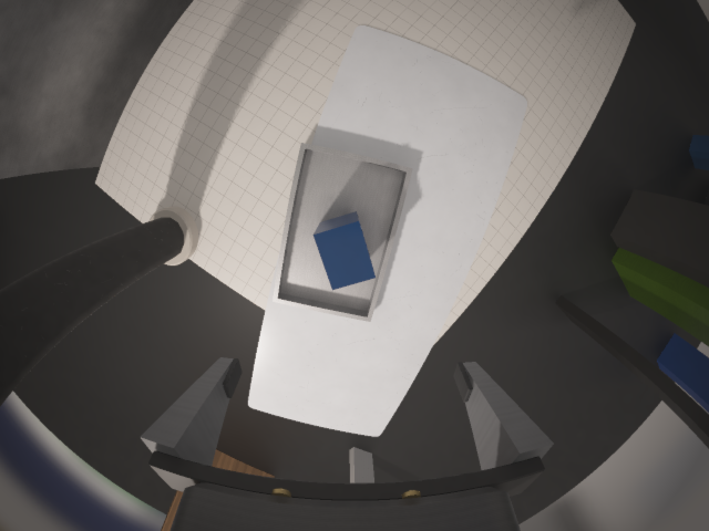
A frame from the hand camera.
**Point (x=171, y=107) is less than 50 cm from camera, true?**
Yes.

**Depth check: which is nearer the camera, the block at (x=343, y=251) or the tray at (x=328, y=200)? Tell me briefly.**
Looks like the block.

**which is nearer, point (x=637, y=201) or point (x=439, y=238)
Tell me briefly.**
Point (x=439, y=238) is closest.

